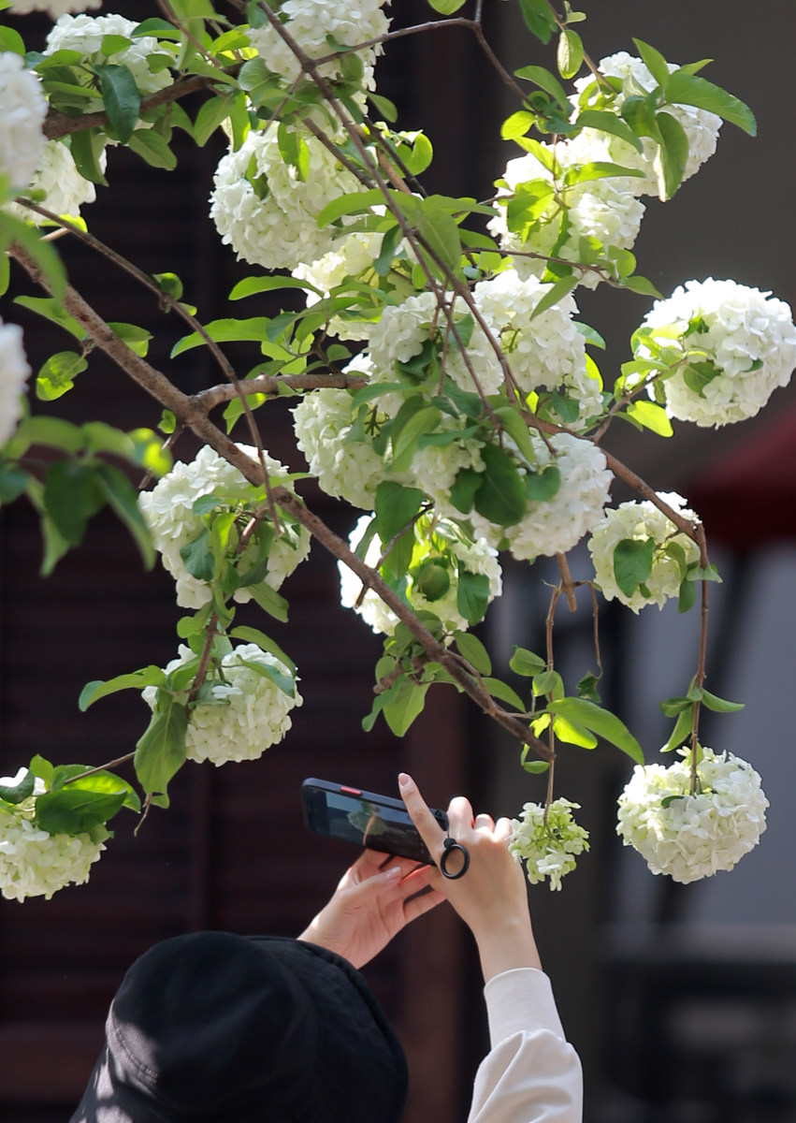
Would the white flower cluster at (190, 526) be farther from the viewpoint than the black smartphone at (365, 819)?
No
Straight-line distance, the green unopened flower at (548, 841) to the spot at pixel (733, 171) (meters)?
1.237 meters
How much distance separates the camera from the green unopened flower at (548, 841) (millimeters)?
1378 millimeters
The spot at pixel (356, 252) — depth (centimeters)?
136.9 centimeters
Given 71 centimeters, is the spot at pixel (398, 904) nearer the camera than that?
No
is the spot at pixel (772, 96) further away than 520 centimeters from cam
No
